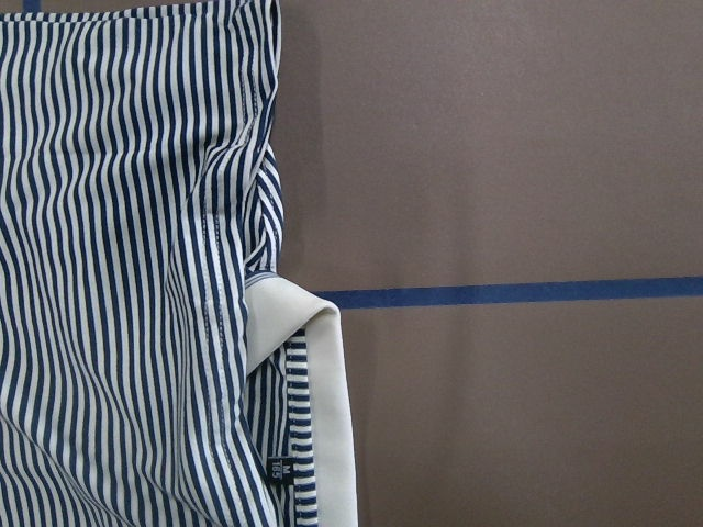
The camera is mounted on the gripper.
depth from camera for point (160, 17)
Close to 0.268 metres.
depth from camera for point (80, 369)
Close to 0.260 metres.
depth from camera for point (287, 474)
Close to 0.256 metres.
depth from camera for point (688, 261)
Close to 0.259 metres.
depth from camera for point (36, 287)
Close to 0.266 metres.
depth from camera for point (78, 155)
Close to 0.263 metres.
